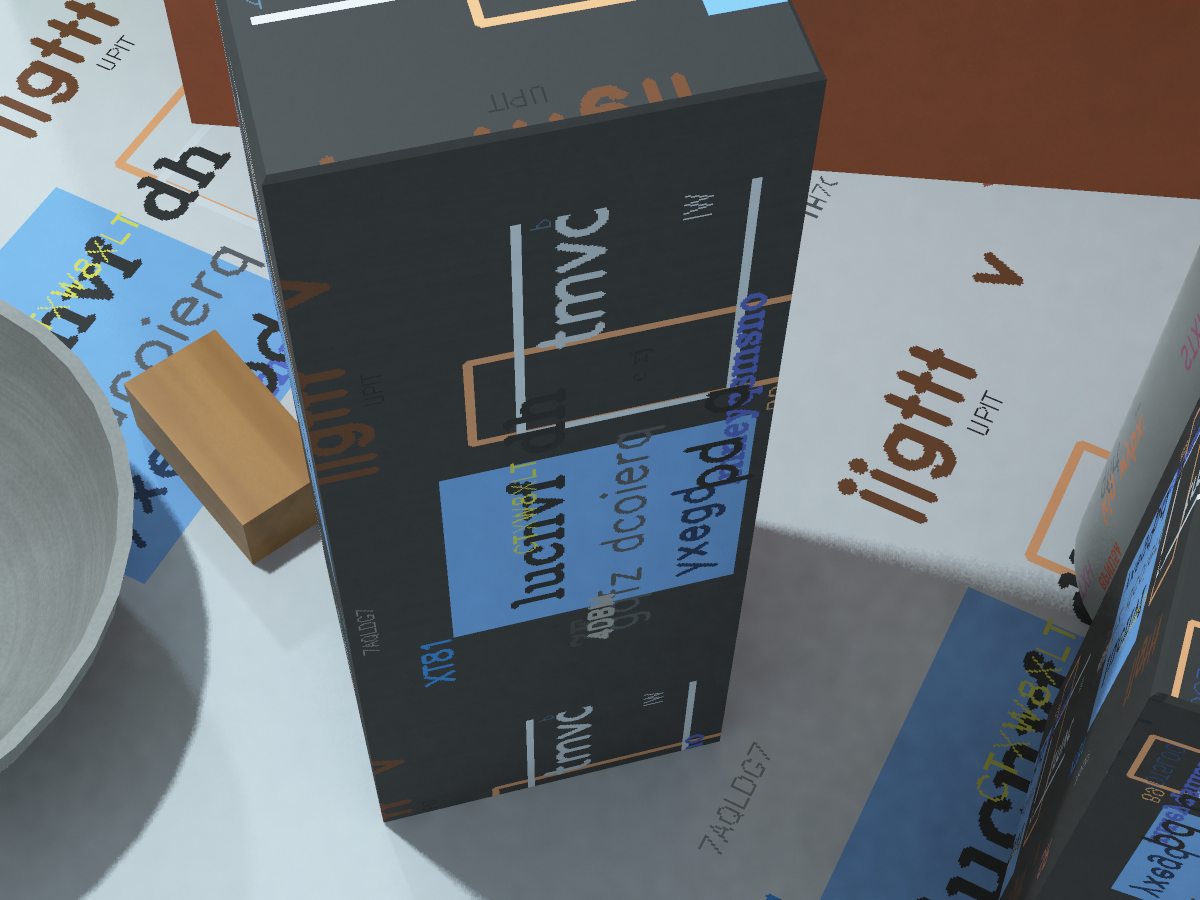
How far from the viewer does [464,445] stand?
285 mm

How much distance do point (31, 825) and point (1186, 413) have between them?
0.234 metres

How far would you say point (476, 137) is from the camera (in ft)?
0.763

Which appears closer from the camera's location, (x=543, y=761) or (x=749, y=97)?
(x=749, y=97)

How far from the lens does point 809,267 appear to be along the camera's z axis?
46.8 centimetres

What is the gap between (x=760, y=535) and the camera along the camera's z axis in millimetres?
427

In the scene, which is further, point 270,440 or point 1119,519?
point 270,440

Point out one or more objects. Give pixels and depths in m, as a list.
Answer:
- box (530, 354): 0.271 m

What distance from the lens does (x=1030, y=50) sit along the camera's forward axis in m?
0.445

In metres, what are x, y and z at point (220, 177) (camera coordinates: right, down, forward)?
(-0.093, -0.067, 0.480)

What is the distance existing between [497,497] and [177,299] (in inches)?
7.31

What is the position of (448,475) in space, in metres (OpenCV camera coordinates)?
(-0.022, 0.004, 0.290)

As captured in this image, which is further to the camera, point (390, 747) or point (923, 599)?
point (923, 599)

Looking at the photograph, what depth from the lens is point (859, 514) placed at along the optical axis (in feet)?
1.411

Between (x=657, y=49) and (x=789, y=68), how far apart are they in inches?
0.64

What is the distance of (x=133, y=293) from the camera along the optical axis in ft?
1.509

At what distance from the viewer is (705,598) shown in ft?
1.131

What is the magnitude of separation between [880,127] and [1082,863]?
221 millimetres
